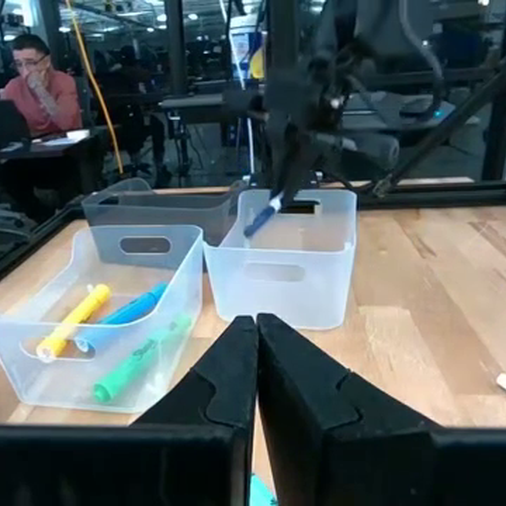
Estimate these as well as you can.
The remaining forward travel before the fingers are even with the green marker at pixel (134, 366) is 18.1 centimeters.
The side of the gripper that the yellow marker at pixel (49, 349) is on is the left.
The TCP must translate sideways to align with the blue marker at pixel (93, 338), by 9.2 centimeters to the left.
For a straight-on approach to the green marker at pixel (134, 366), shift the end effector 6.6 centimeters to the left and 12.7 centimeters down.
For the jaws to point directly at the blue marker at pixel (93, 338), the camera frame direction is down.
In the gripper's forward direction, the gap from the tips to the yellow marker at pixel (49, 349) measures 18.1 centimeters.
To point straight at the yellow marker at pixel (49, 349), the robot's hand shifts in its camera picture down.
